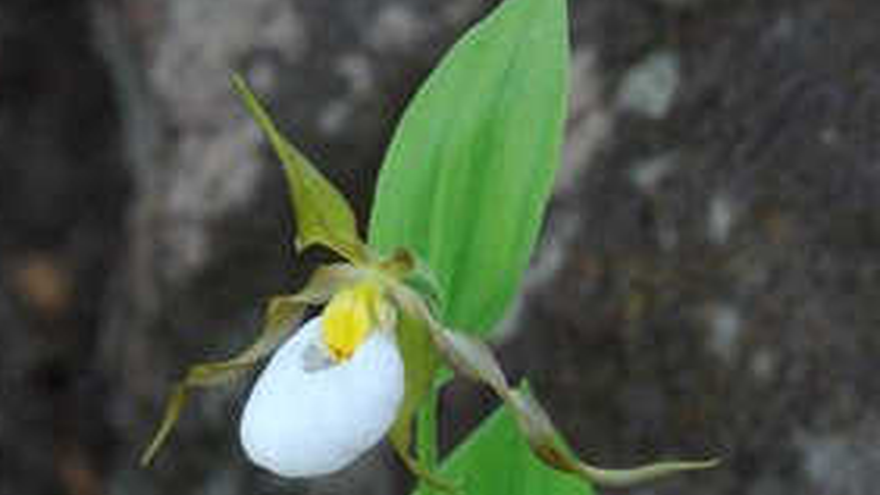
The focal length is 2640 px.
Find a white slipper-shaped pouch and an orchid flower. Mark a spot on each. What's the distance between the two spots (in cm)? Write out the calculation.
White slipper-shaped pouch: at (324, 402), depth ~ 32.1 cm
Orchid flower: at (358, 355), depth ~ 32.5 cm
Difference across the image ~ 0.7 cm
Depth difference = 32.5 - 32.1 = 0.4 cm
Total distance = sqrt(difference across the image**2 + depth difference**2) = sqrt(0.7**2 + 0.4**2) = 0.8 cm
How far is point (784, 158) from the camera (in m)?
0.422
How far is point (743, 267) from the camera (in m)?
0.425
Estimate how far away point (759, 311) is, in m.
0.423
